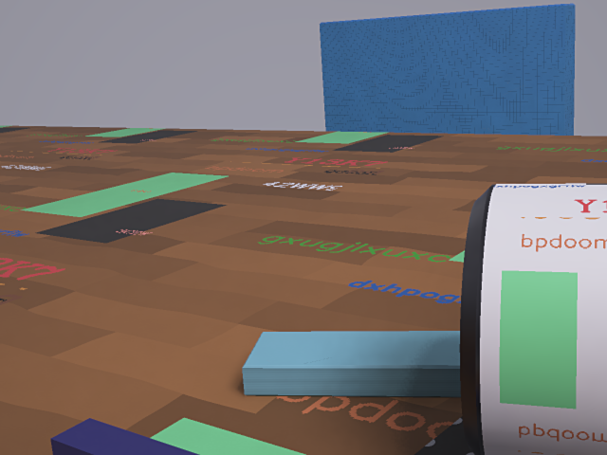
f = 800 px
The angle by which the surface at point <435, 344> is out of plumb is 90 degrees.
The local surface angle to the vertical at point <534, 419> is 14 degrees.
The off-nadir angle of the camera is 76 degrees.
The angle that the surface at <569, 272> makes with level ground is 53 degrees.
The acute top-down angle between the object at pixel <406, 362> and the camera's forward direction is 80 degrees.
